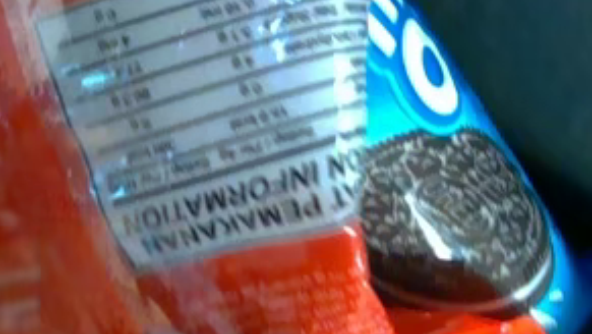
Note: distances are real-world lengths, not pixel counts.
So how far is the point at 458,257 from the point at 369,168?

2.4 centimeters.

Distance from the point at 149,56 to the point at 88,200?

1.8 centimeters.

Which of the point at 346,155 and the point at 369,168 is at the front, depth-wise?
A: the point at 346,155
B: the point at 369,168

A: the point at 346,155

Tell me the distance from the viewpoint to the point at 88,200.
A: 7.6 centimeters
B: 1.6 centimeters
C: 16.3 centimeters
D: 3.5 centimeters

A: 7.6 centimeters

